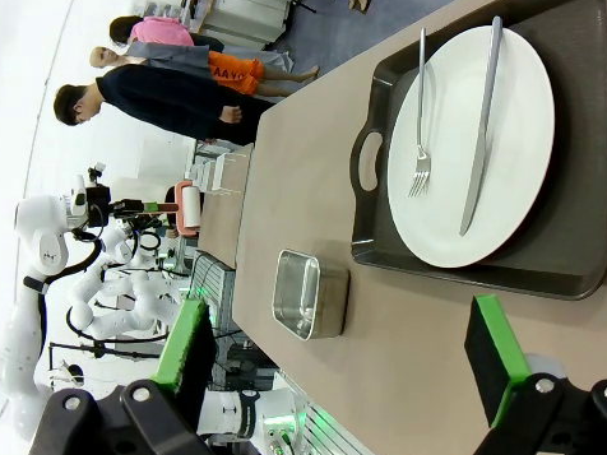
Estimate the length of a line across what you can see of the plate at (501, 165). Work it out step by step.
Actual size ≈ 25.3 cm
Opposite edges: (439, 267), (500, 27)
Apparent size = √((500 - 439)² + (267 - 27)²) = 248 px
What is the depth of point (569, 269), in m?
0.347
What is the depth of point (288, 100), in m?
1.096
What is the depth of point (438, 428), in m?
0.447
